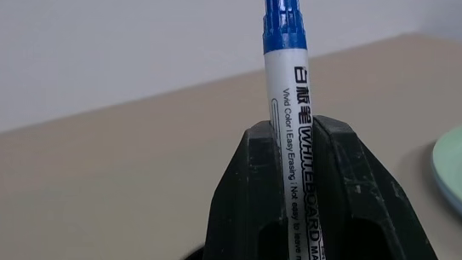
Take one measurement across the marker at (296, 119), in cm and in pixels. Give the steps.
Actual size: about 1.2 cm
Endpoints: (271, 122), (312, 118)
Size in the image = sqrt((312 - 271)^2 + (122 - 118)^2) = 41 px
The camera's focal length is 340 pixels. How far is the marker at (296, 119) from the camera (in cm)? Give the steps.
Depth = focal length * actual size / size in the image = 340 * 1.2 / 41 = 10.0 cm
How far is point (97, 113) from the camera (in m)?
0.496
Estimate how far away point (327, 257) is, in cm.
7.6
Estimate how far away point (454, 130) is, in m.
0.359
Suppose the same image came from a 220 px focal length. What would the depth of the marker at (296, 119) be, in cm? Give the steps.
Depth = focal length * actual size / size in the image = 220 * 1.2 / 41 = 6.4 cm
